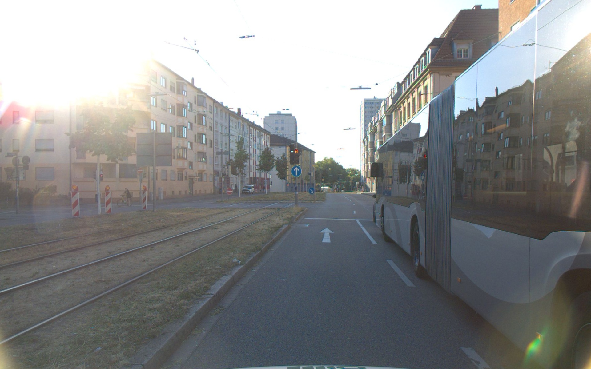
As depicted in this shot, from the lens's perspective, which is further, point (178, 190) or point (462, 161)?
point (178, 190)

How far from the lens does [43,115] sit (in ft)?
168

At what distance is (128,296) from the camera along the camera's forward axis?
263 inches

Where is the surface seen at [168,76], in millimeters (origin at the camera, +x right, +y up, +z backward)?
(-16879, 12884, -63784)

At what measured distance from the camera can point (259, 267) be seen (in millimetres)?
9373

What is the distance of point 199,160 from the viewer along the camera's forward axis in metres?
77.0

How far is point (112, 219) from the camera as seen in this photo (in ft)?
70.5

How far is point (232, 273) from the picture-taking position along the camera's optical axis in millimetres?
7764

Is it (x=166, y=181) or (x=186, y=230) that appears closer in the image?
(x=186, y=230)

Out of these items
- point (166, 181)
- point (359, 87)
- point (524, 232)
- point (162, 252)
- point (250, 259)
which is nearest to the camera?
point (524, 232)

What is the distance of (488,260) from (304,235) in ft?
36.3

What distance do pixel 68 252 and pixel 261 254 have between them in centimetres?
453

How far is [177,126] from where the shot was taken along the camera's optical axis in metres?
66.8

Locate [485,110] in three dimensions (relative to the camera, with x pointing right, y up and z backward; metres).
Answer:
(2.25, 0.82, -6.05)

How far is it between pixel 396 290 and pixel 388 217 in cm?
589

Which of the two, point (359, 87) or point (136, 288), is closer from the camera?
point (136, 288)

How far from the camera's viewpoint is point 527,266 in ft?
12.5

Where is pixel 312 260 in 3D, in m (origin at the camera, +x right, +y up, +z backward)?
(0.25, -1.56, -10.29)

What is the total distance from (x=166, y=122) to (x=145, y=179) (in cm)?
1030

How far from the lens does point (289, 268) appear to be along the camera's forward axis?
921 centimetres

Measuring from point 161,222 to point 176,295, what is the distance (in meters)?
15.4

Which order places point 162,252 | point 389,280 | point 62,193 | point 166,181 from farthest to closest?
point 166,181, point 62,193, point 162,252, point 389,280

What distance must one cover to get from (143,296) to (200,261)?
2797mm
